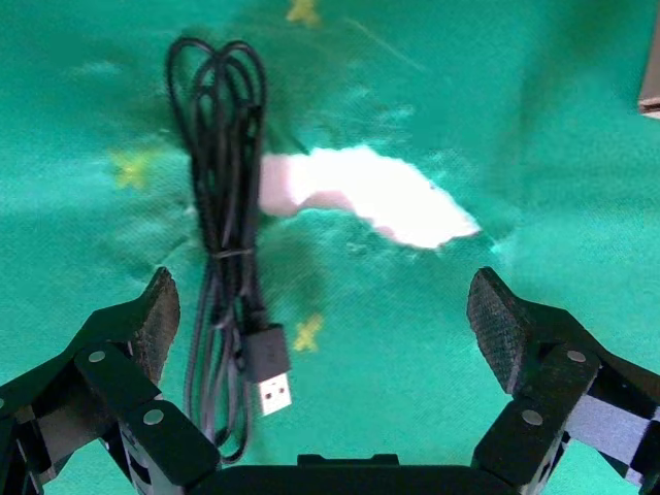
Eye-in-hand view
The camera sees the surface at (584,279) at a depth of 21.8 centimeters.
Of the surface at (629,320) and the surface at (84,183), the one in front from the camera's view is the surface at (84,183).
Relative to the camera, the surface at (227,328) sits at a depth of 16.8 centimeters.
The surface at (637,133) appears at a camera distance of 21.8 centimeters.
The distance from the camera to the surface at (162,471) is 6.9 centimeters.
